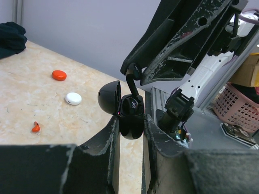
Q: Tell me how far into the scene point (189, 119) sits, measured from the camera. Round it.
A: ~73 cm
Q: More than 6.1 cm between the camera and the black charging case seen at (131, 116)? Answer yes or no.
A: Yes
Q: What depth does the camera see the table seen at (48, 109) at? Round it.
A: ~44 cm
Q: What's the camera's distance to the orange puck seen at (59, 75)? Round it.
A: ~56 cm
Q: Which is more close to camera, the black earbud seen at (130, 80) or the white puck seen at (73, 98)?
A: The black earbud
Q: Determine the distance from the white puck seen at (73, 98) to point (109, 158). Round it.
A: ~45 cm
